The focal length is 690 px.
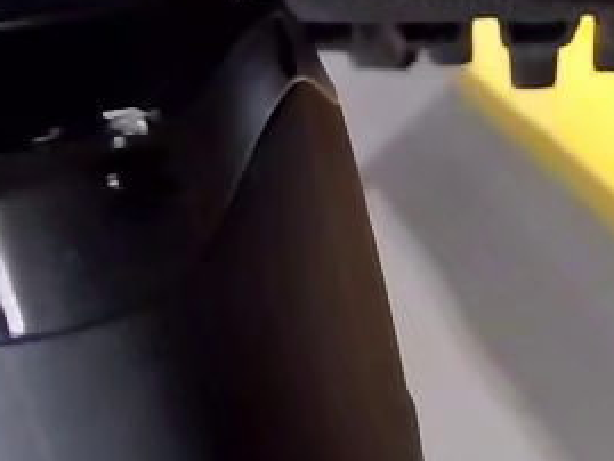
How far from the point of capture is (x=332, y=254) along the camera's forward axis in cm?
7.7

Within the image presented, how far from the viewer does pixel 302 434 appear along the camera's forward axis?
7.3cm

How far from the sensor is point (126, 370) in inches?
2.45

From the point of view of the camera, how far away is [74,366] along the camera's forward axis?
63 millimetres

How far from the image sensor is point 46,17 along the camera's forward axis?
0.068 m

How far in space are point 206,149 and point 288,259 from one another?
1.4cm

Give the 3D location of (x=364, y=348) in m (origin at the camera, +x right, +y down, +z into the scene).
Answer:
(0.007, 0.013, 0.083)

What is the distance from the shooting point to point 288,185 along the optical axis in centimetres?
7.0

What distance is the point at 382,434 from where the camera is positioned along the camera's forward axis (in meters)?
0.083

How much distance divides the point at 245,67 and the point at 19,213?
2.2cm

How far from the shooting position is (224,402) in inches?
2.58

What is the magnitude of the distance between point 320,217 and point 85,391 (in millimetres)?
27

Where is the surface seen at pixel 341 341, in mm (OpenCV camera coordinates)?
(4, 12, 78)

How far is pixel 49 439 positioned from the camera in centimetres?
6.8

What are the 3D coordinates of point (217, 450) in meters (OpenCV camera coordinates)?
(-0.007, 0.019, 0.067)
